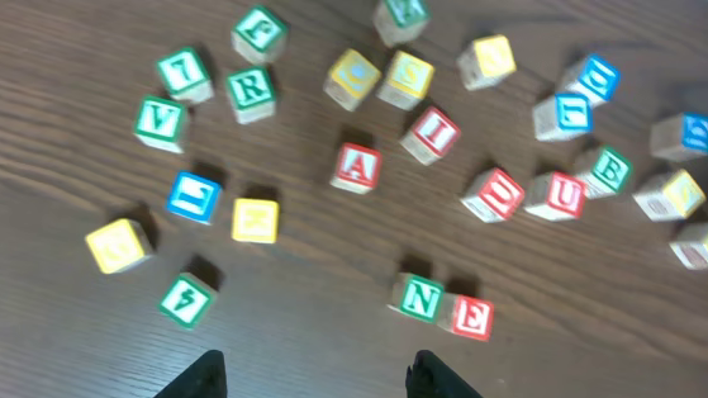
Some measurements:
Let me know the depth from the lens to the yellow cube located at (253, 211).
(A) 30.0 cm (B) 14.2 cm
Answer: (A) 30.0 cm
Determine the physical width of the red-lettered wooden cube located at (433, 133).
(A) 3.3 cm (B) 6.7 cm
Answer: (A) 3.3 cm
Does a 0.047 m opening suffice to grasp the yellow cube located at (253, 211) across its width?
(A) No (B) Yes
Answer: (B) Yes
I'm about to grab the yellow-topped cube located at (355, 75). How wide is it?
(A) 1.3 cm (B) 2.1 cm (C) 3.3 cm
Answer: (C) 3.3 cm
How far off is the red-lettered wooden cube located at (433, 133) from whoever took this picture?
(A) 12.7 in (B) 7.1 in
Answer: (A) 12.7 in
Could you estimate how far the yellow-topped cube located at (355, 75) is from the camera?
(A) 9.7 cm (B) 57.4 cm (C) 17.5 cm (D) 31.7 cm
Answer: (D) 31.7 cm
